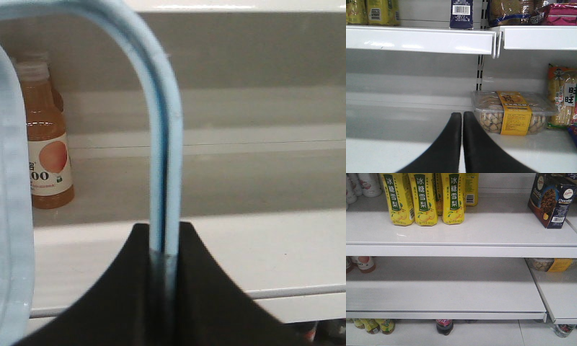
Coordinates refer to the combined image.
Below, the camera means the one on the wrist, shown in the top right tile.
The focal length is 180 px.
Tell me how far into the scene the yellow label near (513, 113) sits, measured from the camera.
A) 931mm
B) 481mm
B) 481mm
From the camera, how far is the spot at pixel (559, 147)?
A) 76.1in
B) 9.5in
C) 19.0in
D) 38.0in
C) 19.0in
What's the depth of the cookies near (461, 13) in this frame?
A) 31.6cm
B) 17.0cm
A) 31.6cm
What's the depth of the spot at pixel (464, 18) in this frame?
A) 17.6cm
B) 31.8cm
B) 31.8cm
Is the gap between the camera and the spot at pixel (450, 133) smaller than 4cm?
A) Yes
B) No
B) No
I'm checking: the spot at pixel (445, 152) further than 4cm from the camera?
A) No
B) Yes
B) Yes
